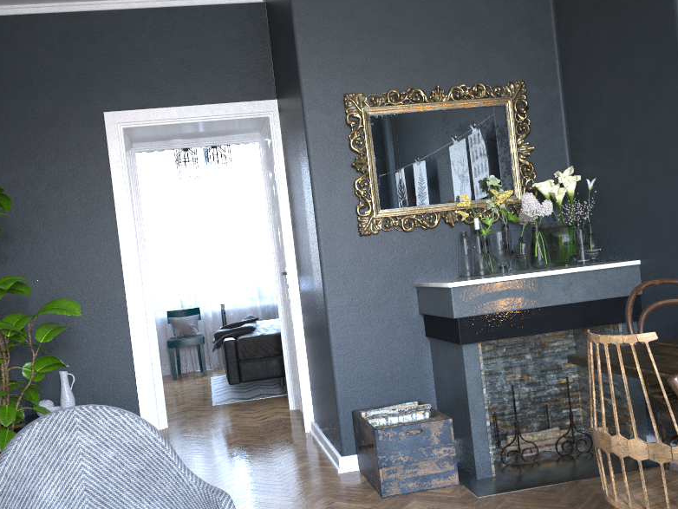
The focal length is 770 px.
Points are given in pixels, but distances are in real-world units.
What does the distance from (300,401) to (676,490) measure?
4.18m

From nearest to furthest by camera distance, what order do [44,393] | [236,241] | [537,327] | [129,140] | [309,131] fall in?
1. [537,327]
2. [309,131]
3. [44,393]
4. [129,140]
5. [236,241]

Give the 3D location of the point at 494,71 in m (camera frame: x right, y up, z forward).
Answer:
(0.87, 1.03, 4.36)

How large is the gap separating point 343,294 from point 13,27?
2.82 meters

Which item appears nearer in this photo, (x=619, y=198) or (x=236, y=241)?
(x=619, y=198)

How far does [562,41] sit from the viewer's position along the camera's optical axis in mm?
4367

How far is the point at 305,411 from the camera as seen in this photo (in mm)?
5226

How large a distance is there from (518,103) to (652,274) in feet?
4.07

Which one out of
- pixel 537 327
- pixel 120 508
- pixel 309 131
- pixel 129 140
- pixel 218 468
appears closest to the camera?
pixel 120 508

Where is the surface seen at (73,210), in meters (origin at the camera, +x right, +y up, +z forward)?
(-1.73, 0.29, 5.03)

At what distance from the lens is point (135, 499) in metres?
2.04

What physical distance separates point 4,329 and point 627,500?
3102 millimetres

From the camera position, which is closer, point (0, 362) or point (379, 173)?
point (0, 362)

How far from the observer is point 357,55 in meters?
4.22

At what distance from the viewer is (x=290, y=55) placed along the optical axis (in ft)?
14.5

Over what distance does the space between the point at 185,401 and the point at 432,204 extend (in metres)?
3.96

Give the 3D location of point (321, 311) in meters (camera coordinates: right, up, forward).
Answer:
(-0.10, -0.32, 4.32)

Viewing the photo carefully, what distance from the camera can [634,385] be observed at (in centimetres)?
385

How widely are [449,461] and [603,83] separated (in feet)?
6.81

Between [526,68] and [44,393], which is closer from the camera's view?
[526,68]

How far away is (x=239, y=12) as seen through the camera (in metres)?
5.26

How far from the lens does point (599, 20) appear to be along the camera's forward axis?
3.96 m

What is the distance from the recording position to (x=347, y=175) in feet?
13.8
